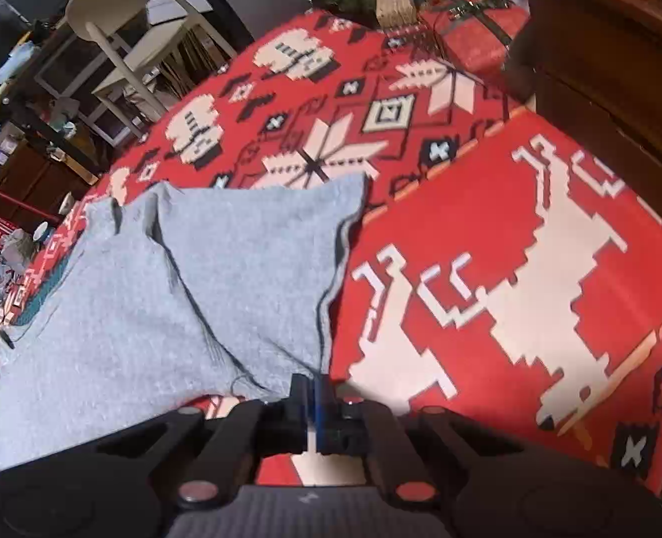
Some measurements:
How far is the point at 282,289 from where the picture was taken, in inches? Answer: Approx. 7.9 in
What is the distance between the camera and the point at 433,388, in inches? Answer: Approx. 6.0 in
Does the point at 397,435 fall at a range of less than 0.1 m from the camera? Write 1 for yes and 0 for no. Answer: 1
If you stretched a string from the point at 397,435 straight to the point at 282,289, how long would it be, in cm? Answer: Approx. 13.5 cm
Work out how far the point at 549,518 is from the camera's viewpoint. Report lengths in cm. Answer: Approx. 4.1 cm
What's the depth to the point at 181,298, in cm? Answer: Approx. 22.9 cm
